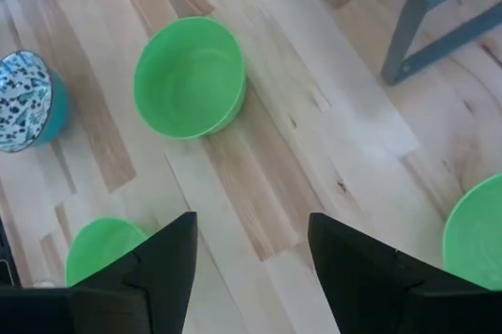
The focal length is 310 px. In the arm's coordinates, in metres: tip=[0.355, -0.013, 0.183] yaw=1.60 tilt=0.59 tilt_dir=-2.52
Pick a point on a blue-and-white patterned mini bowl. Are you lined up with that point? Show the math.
Blue-and-white patterned mini bowl: at (25, 98)
Spot straight below the gripper: (308, 216)
Error right in the picture ~ -0.358 m
Error up in the picture ~ 0.153 m
Picture right, in the arm's axes = (cos(yaw), sin(yaw)) = (cos(1.60), sin(1.60)) = (-0.029, 1.000)
Picture up, in the arm's axes = (-sin(yaw), cos(yaw)) = (-1.000, -0.029)
Move = error right * picture right + error up * picture up = -0.358 * (-0.029, 1.000) + 0.153 * (-1.000, -0.029) = (-0.143, -0.362) m
Target = tip + move = (0.355, -0.013) + (-0.143, -0.362) = (0.212, -0.375) m
Distance to move = sqrt((-0.143)**2 + (-0.362)**2) = 0.389 m
Lined up (within 0.02 m)? 0.389 >= 0.02, so no
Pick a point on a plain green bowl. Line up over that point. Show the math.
Plain green bowl: at (190, 75)
Spot straight below the gripper: (308, 216)
Error right in the picture ~ -0.121 m
Error up in the picture ~ 0.154 m
Picture right, in the arm's axes = (cos(yaw), sin(yaw)) = (cos(1.60), sin(1.60)) = (-0.029, 1.000)
Picture up, in the arm's axes = (-sin(yaw), cos(yaw)) = (-1.000, -0.029)
Move = error right * picture right + error up * picture up = -0.121 * (-0.029, 1.000) + 0.154 * (-1.000, -0.029) = (-0.150, -0.125) m
Target = tip + move = (0.355, -0.013) + (-0.150, -0.125) = (0.205, -0.138) m
Distance to move = sqrt((-0.150)**2 + (-0.125)**2) = 0.195 m
Lined up before the move (within 0.02 m)? 0.195 >= 0.02, so no
